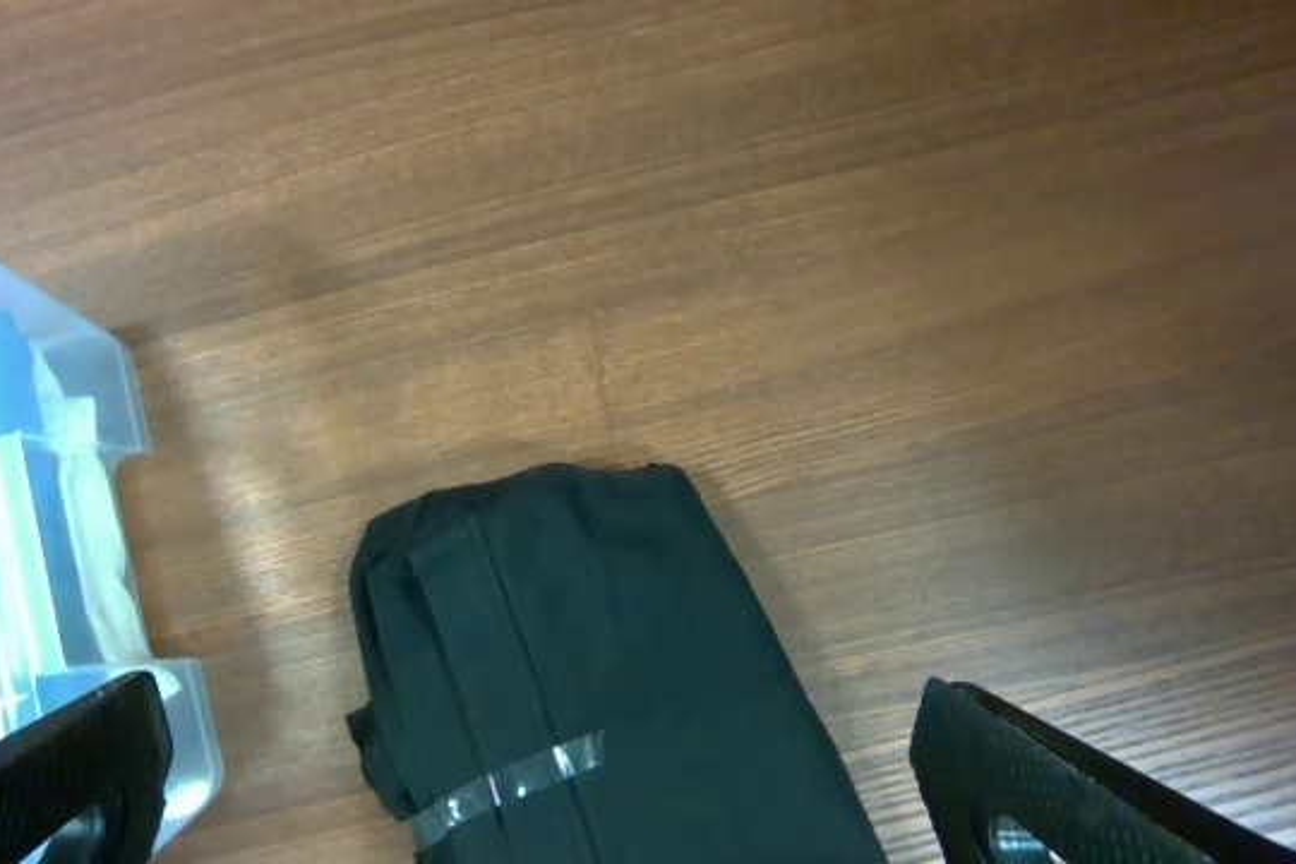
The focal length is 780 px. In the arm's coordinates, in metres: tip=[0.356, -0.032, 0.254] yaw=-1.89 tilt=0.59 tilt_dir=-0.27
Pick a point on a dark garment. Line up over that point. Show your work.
Dark garment: pixel (562, 622)
Spot straight below the gripper: (581, 603)
Gap right in the image ≈ -0.007 m
Gap up in the image ≈ -0.007 m
Image right, in the arm's axes = (cos(yaw), sin(yaw)) = (cos(-1.89), sin(-1.89)) = (-0.314, -0.949)
Image up, in the arm's axes = (-sin(yaw), cos(yaw)) = (0.949, -0.314)
Move = gap right × image right + gap up × image up = -0.007 × (-0.314, -0.949) + (-0.007) × (0.949, -0.314) = (-0.004, 0.009) m
Goal = tip + move = (0.356, -0.032) + (-0.004, 0.009) = (0.352, -0.023) m
Length of the move = √((-0.004)² + 0.009²) = 0.010 m
Already lined up (within 0.02 m)? 0.010 < 0.02, so yes
